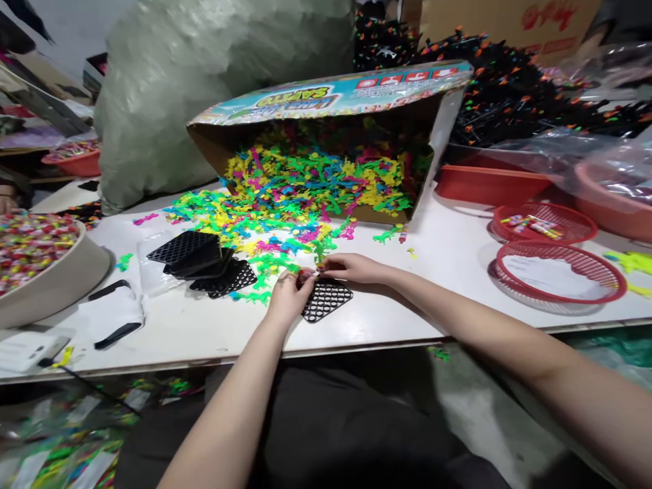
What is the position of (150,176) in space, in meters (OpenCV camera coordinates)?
(-0.524, -0.270, 0.586)

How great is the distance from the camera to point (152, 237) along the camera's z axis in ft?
1.754

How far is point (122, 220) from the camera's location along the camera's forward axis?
0.644m

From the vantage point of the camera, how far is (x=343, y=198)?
0.553 metres

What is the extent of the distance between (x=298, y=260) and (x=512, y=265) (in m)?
0.378

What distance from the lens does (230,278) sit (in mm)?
396

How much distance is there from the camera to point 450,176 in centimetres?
53.5

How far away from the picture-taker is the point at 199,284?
15.05 inches

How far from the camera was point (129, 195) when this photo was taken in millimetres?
640

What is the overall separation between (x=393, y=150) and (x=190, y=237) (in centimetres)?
50.3

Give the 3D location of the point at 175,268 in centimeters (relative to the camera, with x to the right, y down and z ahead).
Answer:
(-24.1, 5.1, 31.9)

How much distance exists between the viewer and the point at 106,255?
1.606ft

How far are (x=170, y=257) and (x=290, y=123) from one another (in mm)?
513

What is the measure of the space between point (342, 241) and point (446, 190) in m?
0.319

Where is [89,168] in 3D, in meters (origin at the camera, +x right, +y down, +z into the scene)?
(-1.177, -0.497, 0.947)

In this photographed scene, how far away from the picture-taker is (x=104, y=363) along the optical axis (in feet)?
1.028

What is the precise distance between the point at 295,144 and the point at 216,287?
0.471 metres
